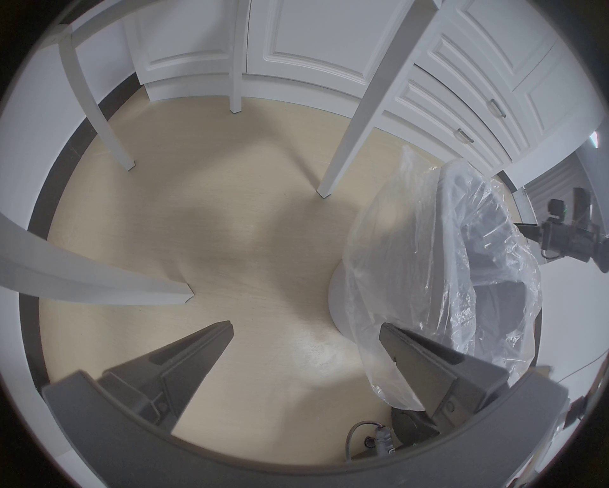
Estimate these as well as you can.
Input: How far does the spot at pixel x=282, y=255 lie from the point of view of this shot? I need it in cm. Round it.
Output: 29cm from the camera.
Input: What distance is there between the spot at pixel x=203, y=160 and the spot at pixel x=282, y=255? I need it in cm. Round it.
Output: 28cm or so.
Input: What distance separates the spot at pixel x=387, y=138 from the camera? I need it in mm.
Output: Somewhere near 494mm.
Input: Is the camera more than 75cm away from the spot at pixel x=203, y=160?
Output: No.
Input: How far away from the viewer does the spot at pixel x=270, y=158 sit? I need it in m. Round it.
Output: That's 0.35m.
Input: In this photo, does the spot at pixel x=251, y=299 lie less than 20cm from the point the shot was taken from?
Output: No.
